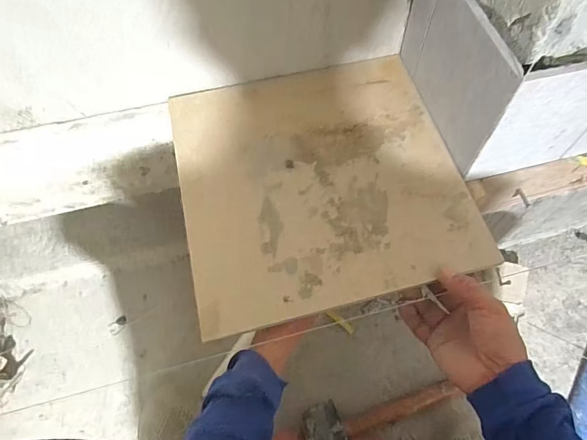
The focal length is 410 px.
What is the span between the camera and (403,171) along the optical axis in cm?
44.5

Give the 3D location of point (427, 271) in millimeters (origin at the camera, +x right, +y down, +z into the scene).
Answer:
(129, 49, 390)

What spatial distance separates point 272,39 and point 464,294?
0.341m

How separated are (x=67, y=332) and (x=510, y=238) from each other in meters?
0.856

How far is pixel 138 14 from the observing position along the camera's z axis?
41.6 centimetres

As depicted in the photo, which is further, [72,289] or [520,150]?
[72,289]

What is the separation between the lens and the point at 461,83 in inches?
15.86

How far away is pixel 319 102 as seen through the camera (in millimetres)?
499

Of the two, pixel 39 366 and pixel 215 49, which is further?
pixel 39 366

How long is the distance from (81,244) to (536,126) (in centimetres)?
72.5

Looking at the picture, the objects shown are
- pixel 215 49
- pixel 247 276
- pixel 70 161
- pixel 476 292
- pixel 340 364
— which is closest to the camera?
pixel 476 292

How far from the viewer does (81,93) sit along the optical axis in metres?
0.487

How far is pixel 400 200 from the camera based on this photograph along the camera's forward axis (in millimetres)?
431

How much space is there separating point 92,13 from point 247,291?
30.5 cm

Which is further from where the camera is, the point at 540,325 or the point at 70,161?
the point at 540,325

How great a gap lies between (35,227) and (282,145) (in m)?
0.469

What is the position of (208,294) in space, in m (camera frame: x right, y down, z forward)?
(-0.079, 0.070, 0.392)

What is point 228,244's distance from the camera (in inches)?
16.34

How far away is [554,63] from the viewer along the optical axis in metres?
0.336

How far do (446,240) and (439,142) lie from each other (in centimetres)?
12.2

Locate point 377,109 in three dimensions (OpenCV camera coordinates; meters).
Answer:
(0.101, -0.131, 0.488)

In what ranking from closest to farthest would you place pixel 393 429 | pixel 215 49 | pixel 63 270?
pixel 215 49, pixel 393 429, pixel 63 270

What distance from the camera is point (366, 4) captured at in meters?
0.463
